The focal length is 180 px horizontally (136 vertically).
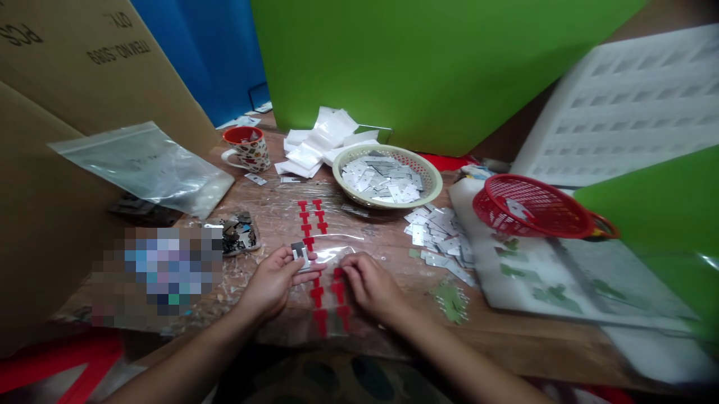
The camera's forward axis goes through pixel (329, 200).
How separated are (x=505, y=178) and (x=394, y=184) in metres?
0.200

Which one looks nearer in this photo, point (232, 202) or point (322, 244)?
point (322, 244)

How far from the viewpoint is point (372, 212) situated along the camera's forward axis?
0.407 m

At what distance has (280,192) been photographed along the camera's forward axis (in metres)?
0.424

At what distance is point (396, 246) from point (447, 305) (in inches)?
5.59

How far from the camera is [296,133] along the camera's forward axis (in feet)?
1.599

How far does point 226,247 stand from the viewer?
30.5cm

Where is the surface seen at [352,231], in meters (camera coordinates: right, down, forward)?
(0.049, 0.086, 0.373)

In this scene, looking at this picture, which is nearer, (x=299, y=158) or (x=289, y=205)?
(x=289, y=205)

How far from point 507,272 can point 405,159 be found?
1.128ft

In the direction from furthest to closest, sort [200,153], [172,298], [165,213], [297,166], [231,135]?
1. [200,153]
2. [297,166]
3. [231,135]
4. [165,213]
5. [172,298]

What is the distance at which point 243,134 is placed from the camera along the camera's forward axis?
38.4 centimetres

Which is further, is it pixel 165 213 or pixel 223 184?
pixel 223 184

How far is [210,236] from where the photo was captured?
0.296 m

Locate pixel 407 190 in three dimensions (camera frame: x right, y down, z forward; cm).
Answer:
(16.8, -2.8, 38.4)

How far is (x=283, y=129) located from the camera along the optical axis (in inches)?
21.33

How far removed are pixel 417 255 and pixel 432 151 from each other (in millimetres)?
423

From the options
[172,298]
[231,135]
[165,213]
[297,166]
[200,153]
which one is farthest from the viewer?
[200,153]

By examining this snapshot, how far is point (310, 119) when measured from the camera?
493mm

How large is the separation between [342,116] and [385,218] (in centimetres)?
37.4

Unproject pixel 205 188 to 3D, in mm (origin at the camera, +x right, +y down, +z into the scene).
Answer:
(-265, -36, 379)

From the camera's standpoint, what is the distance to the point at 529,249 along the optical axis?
1.041 ft

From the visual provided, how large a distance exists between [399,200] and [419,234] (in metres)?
0.108
